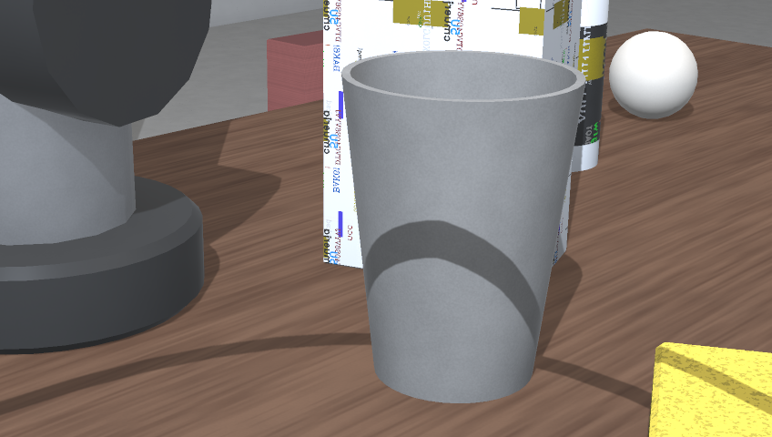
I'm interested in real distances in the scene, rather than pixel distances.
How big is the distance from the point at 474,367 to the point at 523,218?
56 mm

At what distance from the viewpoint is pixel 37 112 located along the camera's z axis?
47.4 centimetres

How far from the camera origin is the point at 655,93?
808 mm

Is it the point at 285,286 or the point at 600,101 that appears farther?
the point at 600,101

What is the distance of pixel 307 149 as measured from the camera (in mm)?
754

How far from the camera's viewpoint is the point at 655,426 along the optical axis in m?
0.364

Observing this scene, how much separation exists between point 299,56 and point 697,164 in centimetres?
252.6

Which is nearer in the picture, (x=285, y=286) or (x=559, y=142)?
(x=559, y=142)

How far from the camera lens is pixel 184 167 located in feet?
2.350

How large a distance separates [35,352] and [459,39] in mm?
207

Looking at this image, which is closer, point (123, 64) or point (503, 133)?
point (503, 133)

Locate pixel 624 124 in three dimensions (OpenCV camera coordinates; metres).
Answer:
(0.154, -0.061, 0.824)

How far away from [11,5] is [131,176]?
10.9 cm

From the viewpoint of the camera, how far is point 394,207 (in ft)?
1.381

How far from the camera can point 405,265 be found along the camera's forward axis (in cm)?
42.8

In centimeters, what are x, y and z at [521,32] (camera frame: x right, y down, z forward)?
(5.4, -7.4, 50.7)

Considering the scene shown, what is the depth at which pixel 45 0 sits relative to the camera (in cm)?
43.2

